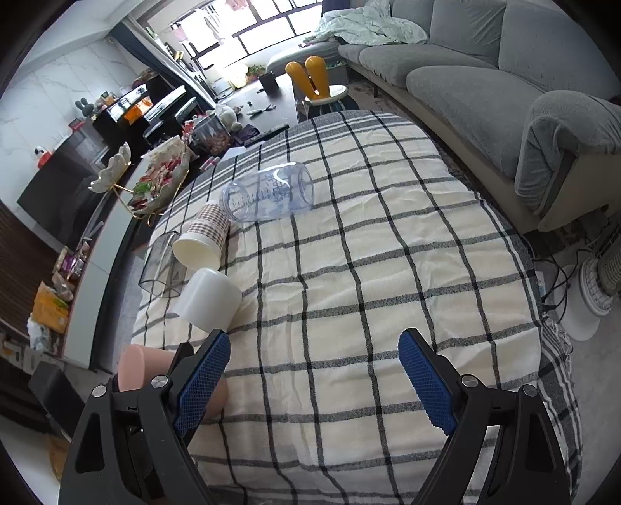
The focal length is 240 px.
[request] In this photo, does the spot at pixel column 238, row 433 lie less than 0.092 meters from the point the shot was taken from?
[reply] no
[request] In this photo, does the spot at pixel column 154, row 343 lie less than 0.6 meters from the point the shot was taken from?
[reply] yes
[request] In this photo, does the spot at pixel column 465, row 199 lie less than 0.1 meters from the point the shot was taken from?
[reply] no
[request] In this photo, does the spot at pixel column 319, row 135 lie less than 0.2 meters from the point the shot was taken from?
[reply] no
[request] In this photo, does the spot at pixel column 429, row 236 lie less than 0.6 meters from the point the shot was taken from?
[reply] yes
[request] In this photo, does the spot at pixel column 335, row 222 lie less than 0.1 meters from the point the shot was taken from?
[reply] no
